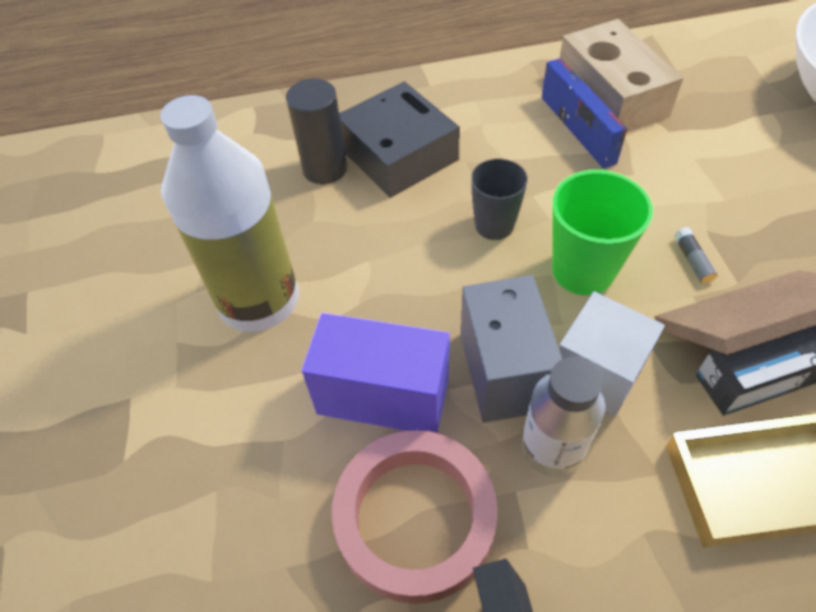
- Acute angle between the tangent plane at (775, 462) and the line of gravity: 90°
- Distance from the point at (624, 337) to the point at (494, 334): 90 millimeters
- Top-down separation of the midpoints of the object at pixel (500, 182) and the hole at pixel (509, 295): 122 millimeters
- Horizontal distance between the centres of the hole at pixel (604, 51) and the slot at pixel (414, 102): 196 millimeters
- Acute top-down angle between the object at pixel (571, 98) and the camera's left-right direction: 67°
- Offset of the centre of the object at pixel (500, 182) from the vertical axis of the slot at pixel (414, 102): 137 millimeters
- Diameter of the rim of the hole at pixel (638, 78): 22 millimeters
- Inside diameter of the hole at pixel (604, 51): 32 millimeters
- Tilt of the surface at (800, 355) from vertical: 90°
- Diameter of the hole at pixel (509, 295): 10 millimeters
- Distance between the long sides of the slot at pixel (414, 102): 11 millimeters
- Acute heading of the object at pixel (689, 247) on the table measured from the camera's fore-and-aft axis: 8°
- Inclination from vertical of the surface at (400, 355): 90°
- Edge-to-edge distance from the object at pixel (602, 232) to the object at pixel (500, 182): 31 millimeters
